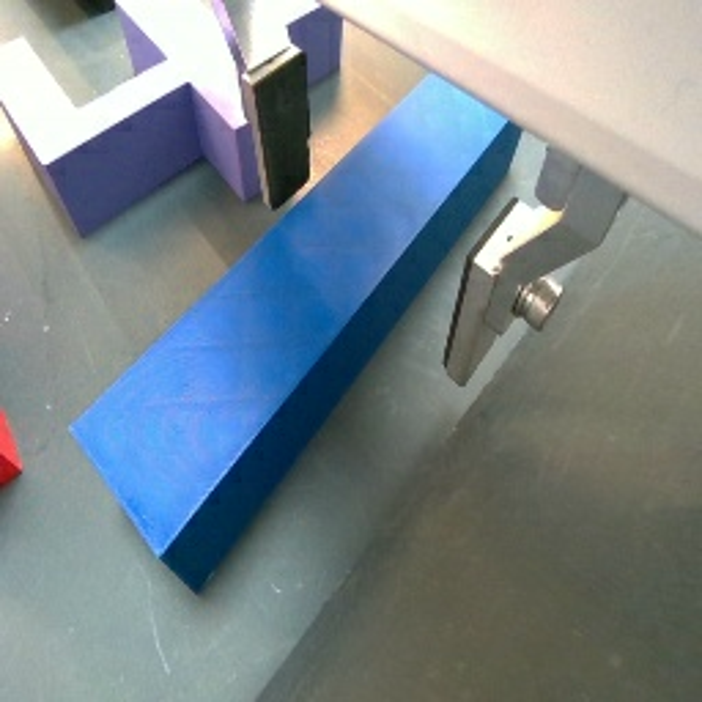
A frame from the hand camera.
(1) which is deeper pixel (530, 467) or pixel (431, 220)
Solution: Pixel (431, 220)
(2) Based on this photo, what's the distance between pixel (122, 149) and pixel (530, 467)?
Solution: Around 7.0 inches
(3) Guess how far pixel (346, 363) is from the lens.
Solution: Around 5.6 inches
